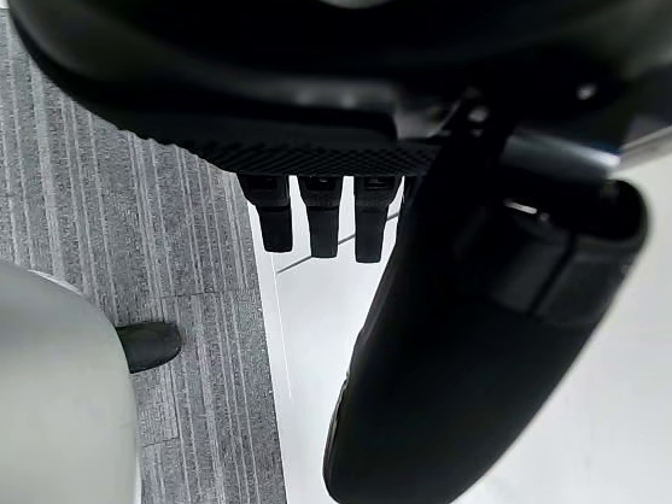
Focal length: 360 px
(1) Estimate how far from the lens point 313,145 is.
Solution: about 2.5 inches
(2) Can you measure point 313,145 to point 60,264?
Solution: about 23.4 inches
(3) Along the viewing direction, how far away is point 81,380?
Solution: about 6.1 inches
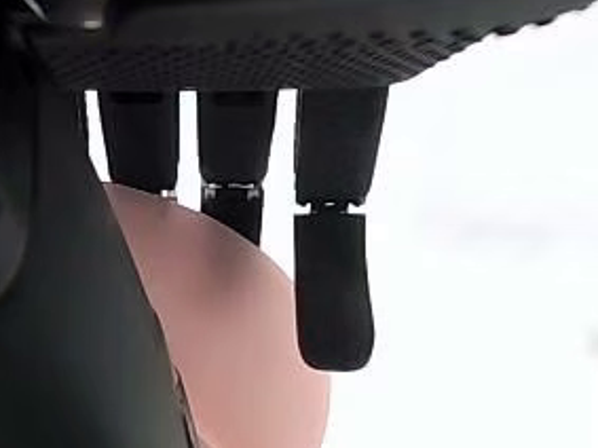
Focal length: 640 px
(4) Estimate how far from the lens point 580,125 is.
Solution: about 26.1 inches
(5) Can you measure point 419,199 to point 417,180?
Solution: about 0.8 inches
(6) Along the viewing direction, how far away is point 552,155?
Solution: about 25.6 inches
